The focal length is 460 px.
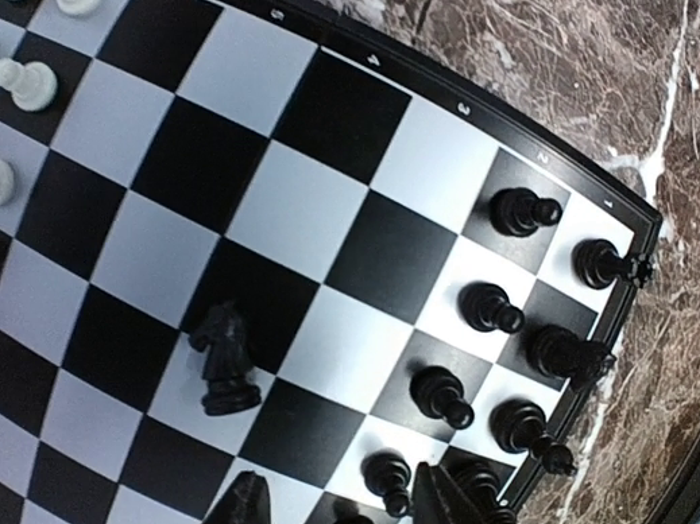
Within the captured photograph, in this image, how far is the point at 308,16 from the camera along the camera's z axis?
128 millimetres

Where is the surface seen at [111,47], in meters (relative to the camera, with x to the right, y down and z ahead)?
(-0.074, -0.066, 0.120)

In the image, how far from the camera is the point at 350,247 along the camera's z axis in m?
0.136

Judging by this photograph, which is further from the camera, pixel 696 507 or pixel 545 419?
pixel 696 507

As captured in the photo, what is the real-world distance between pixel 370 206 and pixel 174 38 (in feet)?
0.261

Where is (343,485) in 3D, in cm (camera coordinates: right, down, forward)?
(-0.2, 7.5, 14.4)

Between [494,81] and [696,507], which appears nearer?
[494,81]

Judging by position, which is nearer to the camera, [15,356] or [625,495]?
[15,356]

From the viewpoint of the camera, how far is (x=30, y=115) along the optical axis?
0.118 meters

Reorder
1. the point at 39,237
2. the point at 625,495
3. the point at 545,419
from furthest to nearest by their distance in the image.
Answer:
the point at 625,495 > the point at 545,419 > the point at 39,237

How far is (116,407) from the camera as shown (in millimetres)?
131

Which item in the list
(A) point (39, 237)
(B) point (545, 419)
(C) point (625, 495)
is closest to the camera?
(A) point (39, 237)

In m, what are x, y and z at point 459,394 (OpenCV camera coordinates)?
(0.034, 0.041, 0.139)

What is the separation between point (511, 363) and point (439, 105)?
87 millimetres

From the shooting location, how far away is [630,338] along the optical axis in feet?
0.567

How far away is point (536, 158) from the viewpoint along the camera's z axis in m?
0.141

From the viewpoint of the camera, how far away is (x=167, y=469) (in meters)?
0.136

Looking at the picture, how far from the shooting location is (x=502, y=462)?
0.496ft

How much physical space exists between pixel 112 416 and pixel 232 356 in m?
0.051

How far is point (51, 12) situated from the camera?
4.53 inches

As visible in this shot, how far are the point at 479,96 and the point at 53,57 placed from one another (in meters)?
0.139

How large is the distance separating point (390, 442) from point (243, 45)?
0.438 ft
